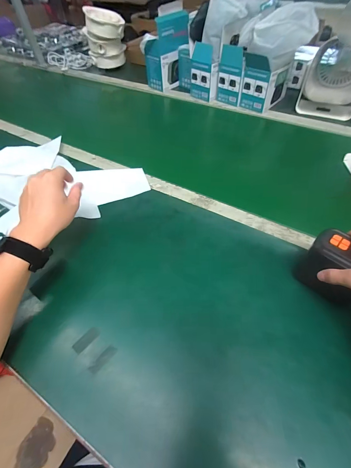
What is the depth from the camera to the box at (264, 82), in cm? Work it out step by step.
Edges: (266, 57), (257, 112)
True size across the view ≈ 17.1 cm
Apparent size = √((266 - 257)² + (112 - 57)²) = 56 px
Focal length ≈ 240 px
Distance from the camera = focal length × true size / apparent size = 240 × 17.1 / 56 = 73.3 cm
